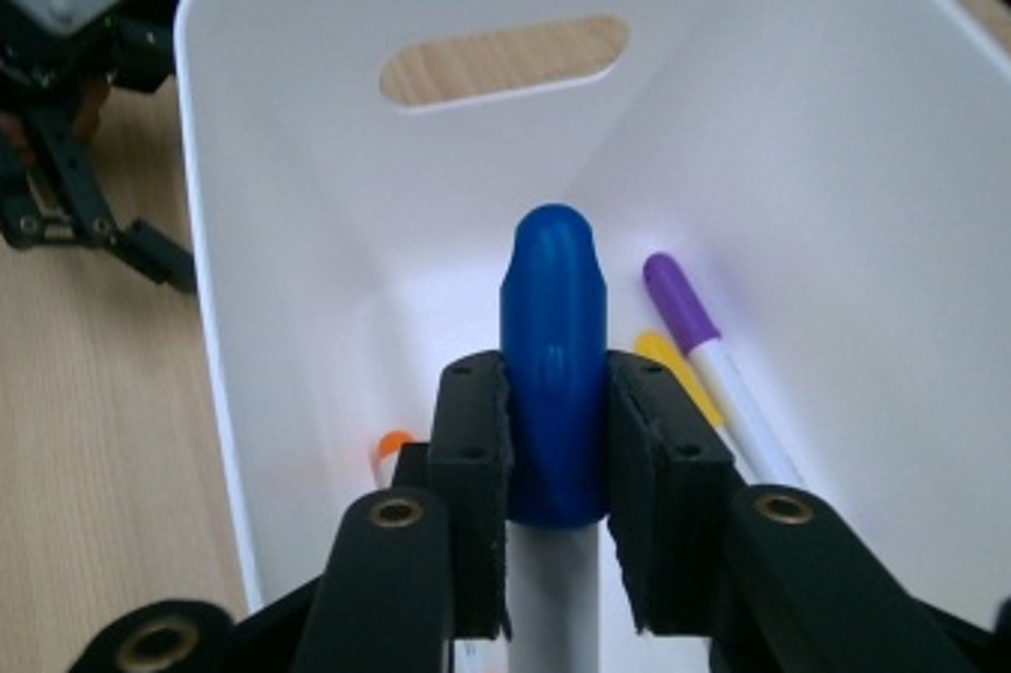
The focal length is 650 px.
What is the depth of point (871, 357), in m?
0.213
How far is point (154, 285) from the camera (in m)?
0.275
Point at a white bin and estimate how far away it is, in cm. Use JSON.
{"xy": [818, 145], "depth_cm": 20.6}
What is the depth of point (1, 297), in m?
0.268
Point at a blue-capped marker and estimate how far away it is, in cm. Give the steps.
Position in the image: (554, 282)
Endpoints: (506, 366), (605, 366)
Span in the image = 605 − 506 = 99 px
Actual span ≈ 1.5 cm
Distance from the camera = focal length × actual span / span in the image = 650 × 1.5 / 99 = 9.8 cm
